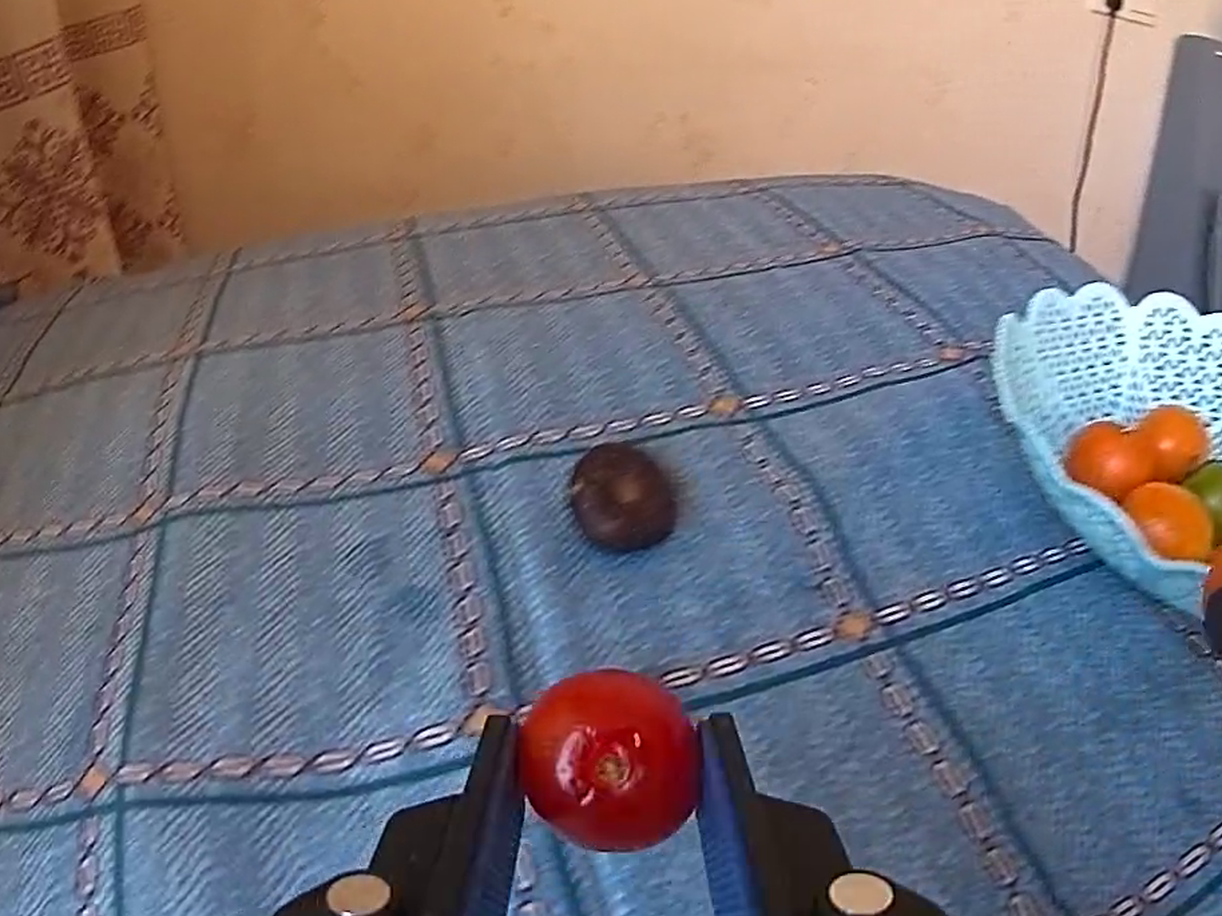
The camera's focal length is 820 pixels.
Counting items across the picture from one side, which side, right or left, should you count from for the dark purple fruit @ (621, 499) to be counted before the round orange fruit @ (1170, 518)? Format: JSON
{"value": "left"}
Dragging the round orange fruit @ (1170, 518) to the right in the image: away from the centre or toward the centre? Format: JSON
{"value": "away from the centre"}
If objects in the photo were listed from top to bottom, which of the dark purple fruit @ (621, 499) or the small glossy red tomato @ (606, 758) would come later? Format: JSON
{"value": "the small glossy red tomato"}
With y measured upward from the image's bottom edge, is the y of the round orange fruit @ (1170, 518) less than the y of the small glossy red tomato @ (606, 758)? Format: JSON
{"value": "no"}
